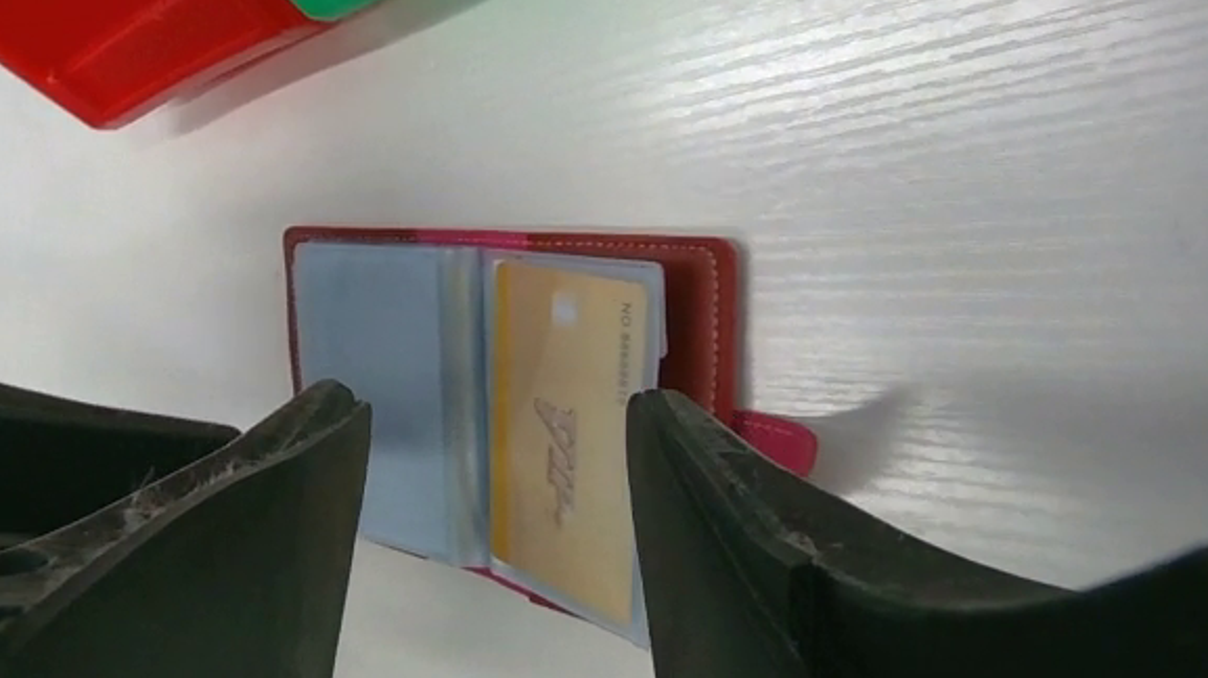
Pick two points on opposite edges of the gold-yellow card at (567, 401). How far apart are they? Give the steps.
Actual size: about 8.6 cm
Edges: (560, 593), (573, 273)
Size in pixels = sqrt((573 - 560)^2 + (593 - 273)^2) = 320 px
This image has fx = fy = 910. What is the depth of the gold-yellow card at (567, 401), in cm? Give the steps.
Depth = focal length * actual size / size in pixels = 910 * 8.6 / 320 = 24.5 cm
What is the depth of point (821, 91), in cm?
19.7
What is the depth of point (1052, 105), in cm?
17.2
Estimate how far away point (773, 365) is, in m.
0.212
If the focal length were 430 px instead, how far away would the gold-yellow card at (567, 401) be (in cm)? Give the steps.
Depth = focal length * actual size / size in pixels = 430 * 8.6 / 320 = 11.6 cm
